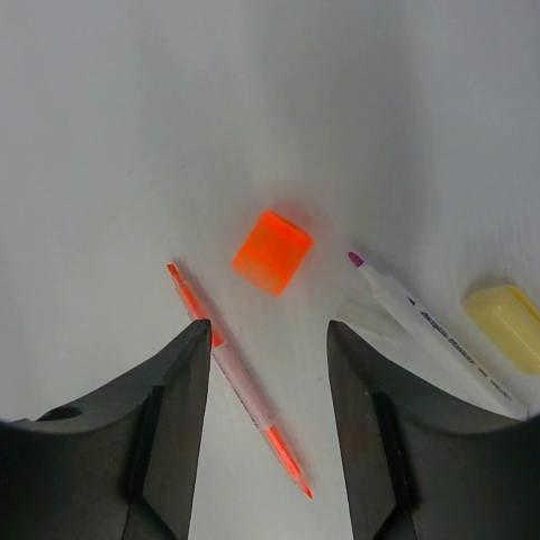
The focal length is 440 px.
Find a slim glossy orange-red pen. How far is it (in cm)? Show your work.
Pixel: (244, 387)
Edge pixels: (170, 264), (312, 495)
Apparent size = sqrt((312 - 170)^2 + (495 - 264)^2) = 271 px
True size: about 13.9 cm
Depth = focal length * true size / apparent size = 440 * 13.9 / 271 = 22.6 cm
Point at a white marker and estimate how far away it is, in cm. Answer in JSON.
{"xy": [395, 298], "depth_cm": 19.3}
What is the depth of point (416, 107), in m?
0.18
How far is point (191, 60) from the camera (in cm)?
19.5
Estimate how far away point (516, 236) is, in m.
0.19
